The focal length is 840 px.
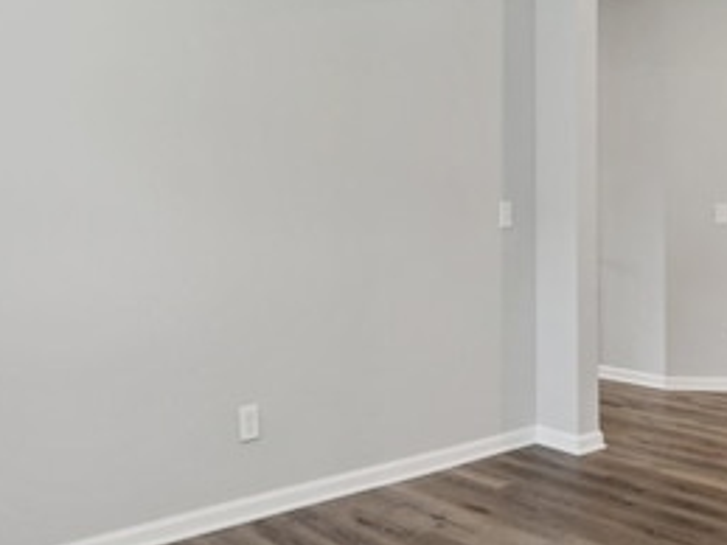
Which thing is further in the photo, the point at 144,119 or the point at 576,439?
the point at 576,439

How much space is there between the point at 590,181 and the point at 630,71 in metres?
1.93

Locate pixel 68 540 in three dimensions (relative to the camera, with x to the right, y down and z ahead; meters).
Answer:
(-0.98, 0.89, 2.83)

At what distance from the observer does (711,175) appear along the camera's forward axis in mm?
5565

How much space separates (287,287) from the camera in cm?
336

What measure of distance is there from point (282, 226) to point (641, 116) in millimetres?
3345

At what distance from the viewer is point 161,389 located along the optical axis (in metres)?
3.03

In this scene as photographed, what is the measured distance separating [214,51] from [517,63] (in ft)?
5.67

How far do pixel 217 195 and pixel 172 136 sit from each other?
28 centimetres

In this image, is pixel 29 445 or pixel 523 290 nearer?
pixel 29 445

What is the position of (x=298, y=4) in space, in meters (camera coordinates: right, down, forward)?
(-0.26, -1.07, 3.31)

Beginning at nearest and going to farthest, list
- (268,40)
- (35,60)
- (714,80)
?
(35,60)
(268,40)
(714,80)

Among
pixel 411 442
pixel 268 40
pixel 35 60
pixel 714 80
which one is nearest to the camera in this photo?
pixel 35 60

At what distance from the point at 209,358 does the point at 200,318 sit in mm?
154

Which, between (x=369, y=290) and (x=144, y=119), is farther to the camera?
(x=369, y=290)

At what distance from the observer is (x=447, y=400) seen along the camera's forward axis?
13.0 ft

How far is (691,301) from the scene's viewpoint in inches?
222

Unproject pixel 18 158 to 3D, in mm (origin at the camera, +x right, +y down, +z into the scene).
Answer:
(-1102, -365, 2638)

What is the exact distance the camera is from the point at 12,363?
267 cm

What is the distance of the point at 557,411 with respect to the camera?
4.27 meters

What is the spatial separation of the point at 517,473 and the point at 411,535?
89cm

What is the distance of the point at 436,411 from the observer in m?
3.92

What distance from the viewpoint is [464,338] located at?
13.2 feet
